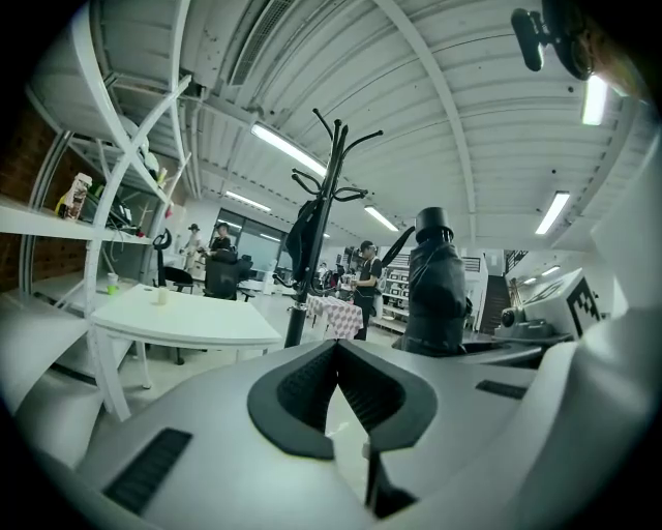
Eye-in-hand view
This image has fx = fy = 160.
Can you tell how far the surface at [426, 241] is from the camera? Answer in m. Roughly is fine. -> about 0.14 m
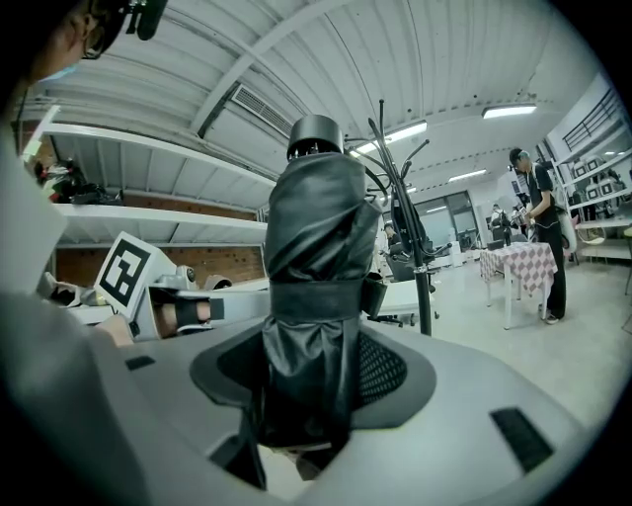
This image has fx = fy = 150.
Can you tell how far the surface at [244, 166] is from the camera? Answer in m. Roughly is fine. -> about 1.73 m
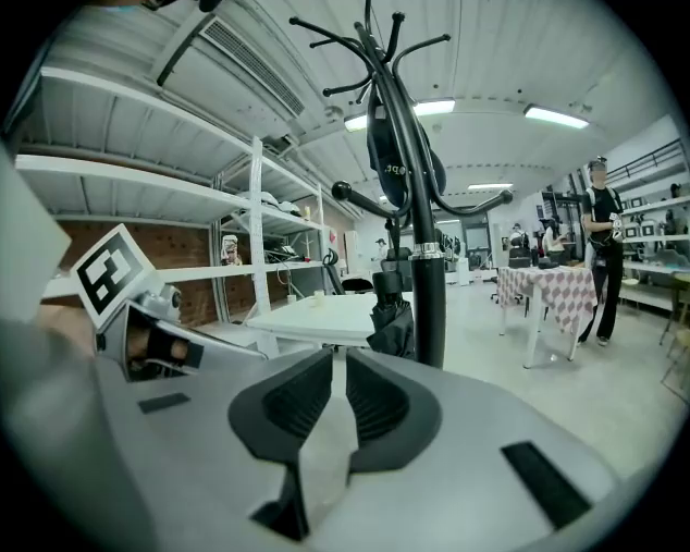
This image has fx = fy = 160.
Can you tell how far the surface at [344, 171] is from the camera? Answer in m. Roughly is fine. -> about 3.03 m
